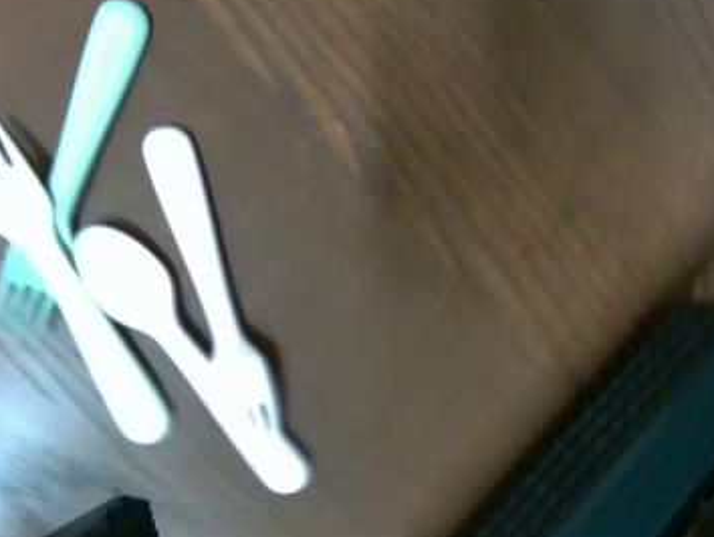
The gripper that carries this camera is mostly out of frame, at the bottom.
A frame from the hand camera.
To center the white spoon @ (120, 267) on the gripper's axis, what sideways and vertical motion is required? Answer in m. Go 0.14 meters to the left and 0.05 meters down.
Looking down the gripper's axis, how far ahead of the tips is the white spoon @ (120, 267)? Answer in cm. 20 centimeters from the fingertips.
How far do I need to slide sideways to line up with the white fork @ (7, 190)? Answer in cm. 18 centimeters to the left, approximately.
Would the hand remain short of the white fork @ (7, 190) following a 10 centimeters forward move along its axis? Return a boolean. true
